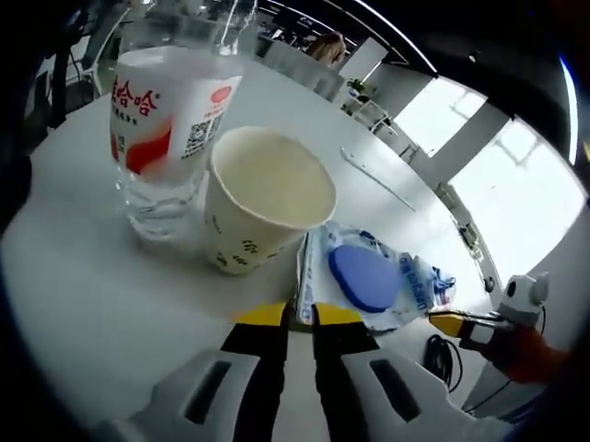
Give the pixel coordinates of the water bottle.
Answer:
(166, 120)

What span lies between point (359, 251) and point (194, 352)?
0.180 metres

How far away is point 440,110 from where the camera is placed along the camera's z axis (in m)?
2.584

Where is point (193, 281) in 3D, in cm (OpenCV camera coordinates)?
(-7.0, 4.0, 10.8)

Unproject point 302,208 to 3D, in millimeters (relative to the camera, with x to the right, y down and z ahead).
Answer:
(1, -7, 111)

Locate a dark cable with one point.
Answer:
[442, 354]

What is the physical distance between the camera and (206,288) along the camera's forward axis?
0.363 ft

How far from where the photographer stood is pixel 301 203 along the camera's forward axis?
0.112 metres

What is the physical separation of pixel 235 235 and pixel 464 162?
10.508 ft

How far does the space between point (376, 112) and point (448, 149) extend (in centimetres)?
134.2

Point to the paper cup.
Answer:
[263, 198]

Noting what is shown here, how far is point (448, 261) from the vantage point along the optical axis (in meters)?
0.466

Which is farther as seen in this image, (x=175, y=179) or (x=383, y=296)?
(x=383, y=296)

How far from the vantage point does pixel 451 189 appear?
2.155m

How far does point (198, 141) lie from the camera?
0.067 meters

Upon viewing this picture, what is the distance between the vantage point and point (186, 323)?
8.9cm

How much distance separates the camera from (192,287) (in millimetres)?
105

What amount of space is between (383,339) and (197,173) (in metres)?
0.216

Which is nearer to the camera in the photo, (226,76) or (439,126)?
(226,76)

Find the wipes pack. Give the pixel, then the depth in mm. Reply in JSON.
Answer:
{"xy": [369, 276], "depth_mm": 188}

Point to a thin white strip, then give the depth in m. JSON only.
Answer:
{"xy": [378, 180], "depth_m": 0.435}

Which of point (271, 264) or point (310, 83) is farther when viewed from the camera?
point (310, 83)
